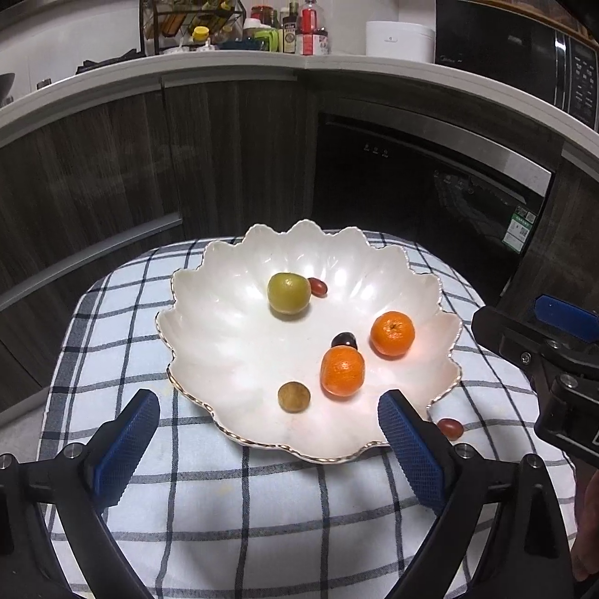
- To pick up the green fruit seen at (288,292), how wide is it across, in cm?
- 4.5 cm
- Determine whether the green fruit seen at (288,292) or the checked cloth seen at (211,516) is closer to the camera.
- The checked cloth
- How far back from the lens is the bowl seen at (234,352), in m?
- 0.284 m
